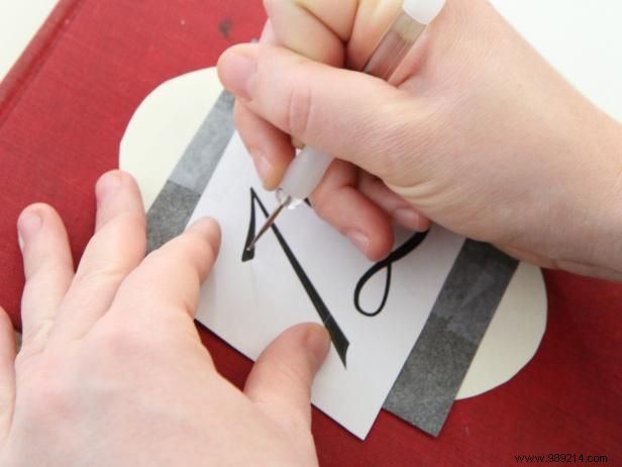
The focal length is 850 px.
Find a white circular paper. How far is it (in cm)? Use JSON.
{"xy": [183, 123], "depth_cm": 26.7}
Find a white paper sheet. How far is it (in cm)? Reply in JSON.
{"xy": [333, 277], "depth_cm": 25.7}
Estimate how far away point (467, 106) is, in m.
0.213
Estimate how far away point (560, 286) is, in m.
0.262
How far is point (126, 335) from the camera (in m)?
0.206
